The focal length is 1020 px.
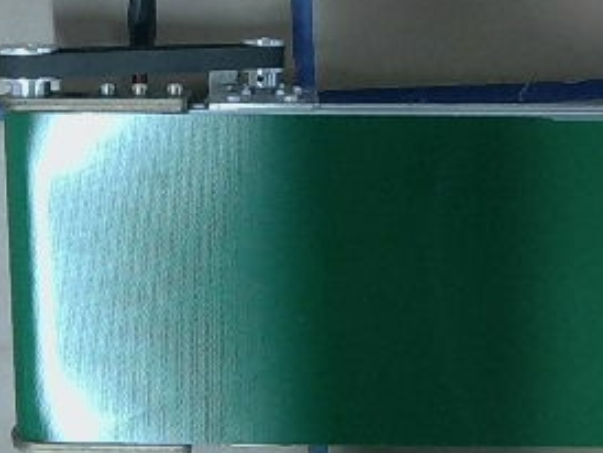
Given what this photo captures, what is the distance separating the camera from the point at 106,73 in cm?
42.9

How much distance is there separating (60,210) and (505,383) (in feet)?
0.68

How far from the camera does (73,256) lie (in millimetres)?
439

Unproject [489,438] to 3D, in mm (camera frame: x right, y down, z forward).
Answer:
(82, 93, 464)

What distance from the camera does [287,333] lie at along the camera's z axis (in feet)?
1.48

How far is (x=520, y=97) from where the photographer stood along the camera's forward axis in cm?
49.9

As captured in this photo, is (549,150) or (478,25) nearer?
(549,150)

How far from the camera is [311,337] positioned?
451mm

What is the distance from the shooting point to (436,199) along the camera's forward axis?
43.7 cm

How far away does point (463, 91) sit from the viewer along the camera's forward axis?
498 mm

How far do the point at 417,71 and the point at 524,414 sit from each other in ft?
0.54

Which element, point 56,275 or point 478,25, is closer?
point 56,275

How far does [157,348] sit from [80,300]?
0.04 m

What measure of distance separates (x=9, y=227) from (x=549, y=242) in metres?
0.23

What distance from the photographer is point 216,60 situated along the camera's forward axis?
1.450ft

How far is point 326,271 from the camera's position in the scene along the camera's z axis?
0.44 meters

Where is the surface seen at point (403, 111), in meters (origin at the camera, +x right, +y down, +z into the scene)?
(0.043, -0.049, 0.430)

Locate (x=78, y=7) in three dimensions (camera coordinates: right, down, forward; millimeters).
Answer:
(-108, -105, 480)

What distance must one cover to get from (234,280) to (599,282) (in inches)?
6.15

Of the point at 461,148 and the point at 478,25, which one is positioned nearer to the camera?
the point at 461,148

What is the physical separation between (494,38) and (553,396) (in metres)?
0.17
